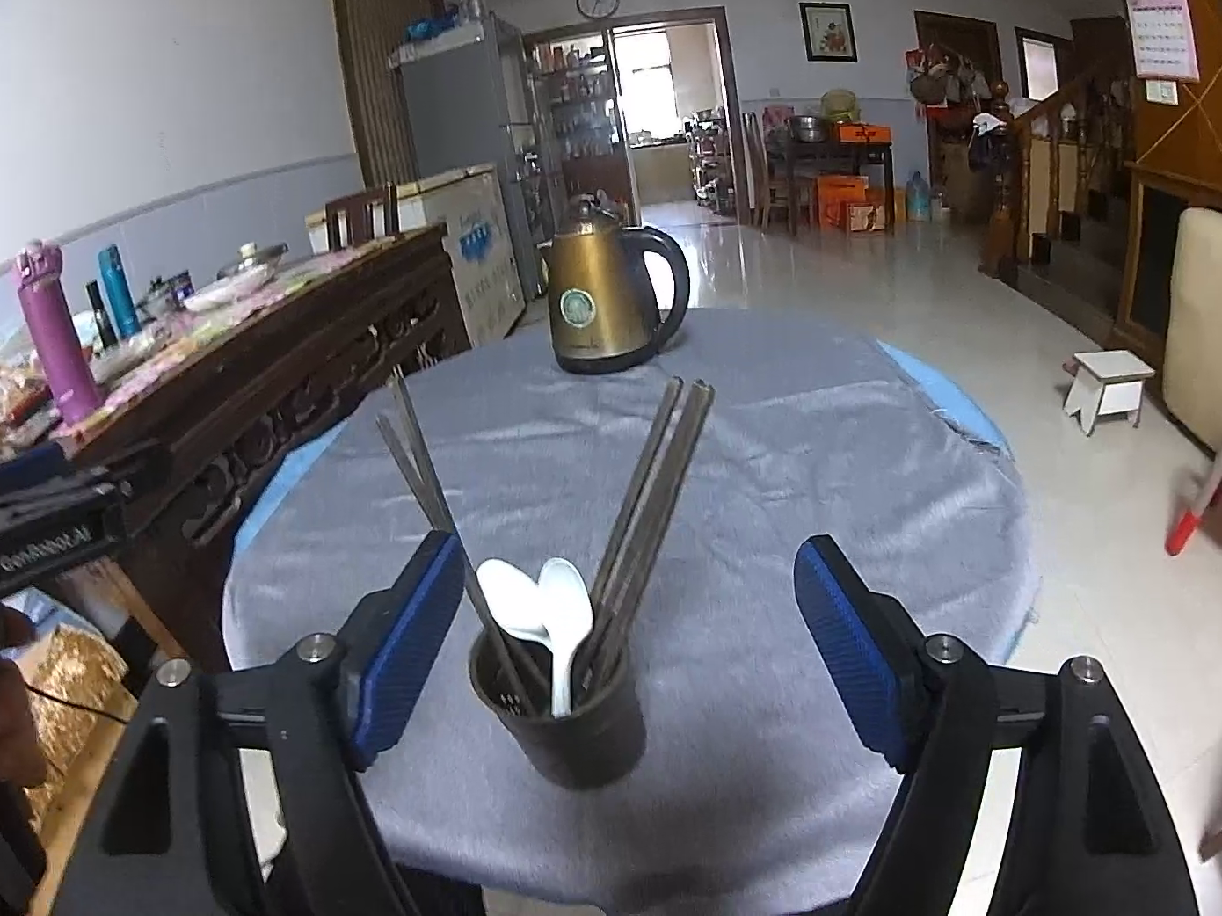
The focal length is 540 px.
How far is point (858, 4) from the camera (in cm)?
340.6
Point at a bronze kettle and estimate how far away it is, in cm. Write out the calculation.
Location: (607, 301)
Edge pixels: (610, 217), (627, 369)
Span in the image = √((627 − 610)² + (369 − 217)²) = 153 px
Real span ≈ 20.7 cm
Distance from the camera = focal length × real span ÷ span in the image = 540 × 20.7 ÷ 153 = 73.1 cm
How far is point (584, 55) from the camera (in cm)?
388.7
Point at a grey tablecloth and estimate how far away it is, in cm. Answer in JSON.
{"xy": [792, 477], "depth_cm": 47.6}
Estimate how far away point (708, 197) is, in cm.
461.4
